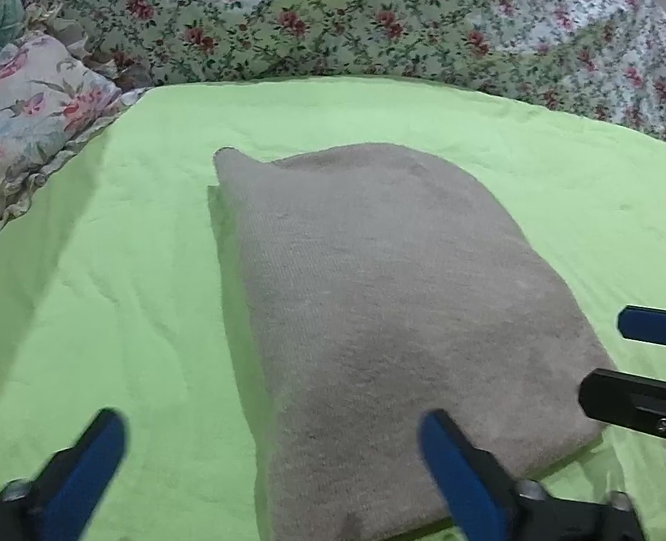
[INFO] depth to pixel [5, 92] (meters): 0.322
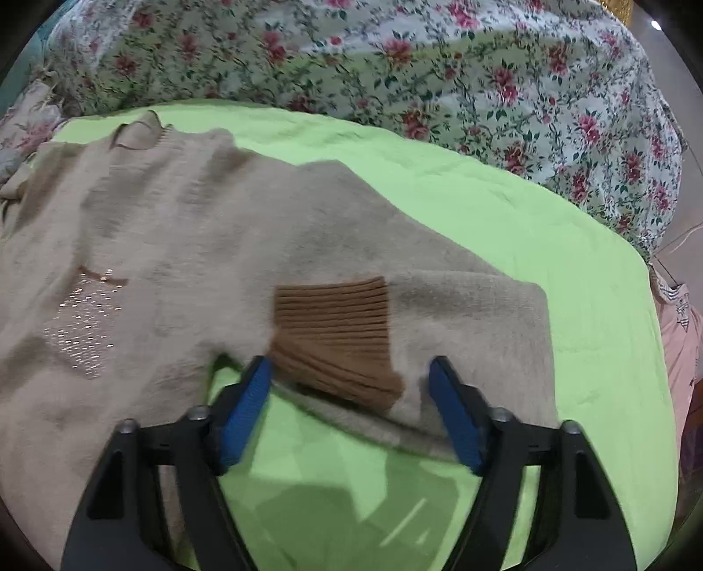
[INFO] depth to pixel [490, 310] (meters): 0.159
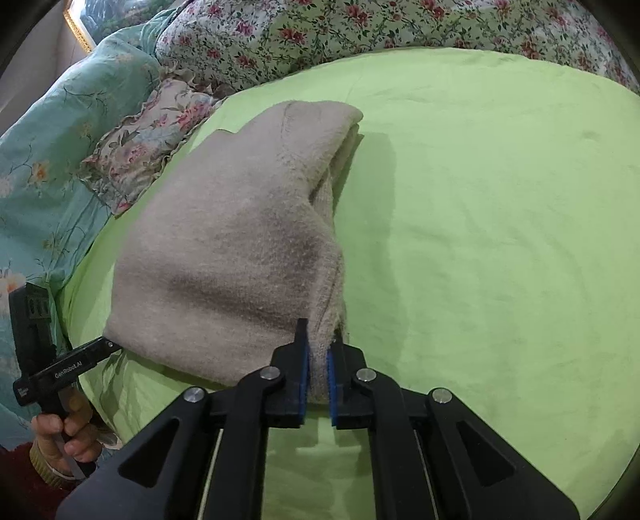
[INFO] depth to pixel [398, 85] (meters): 0.259
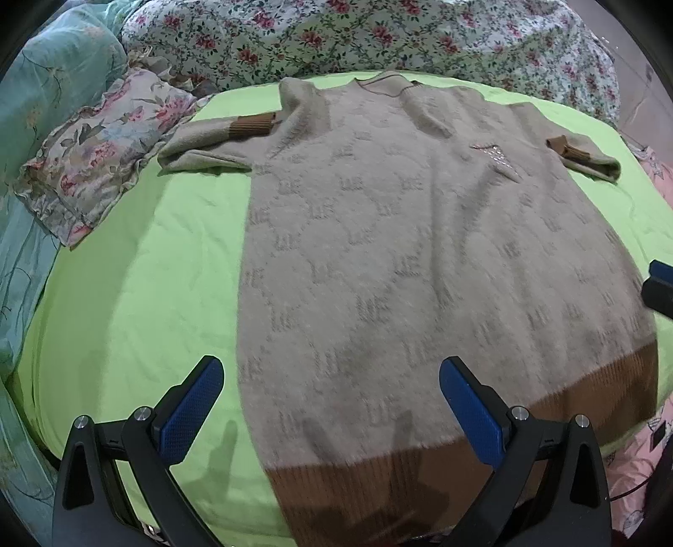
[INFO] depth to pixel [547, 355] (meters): 0.163
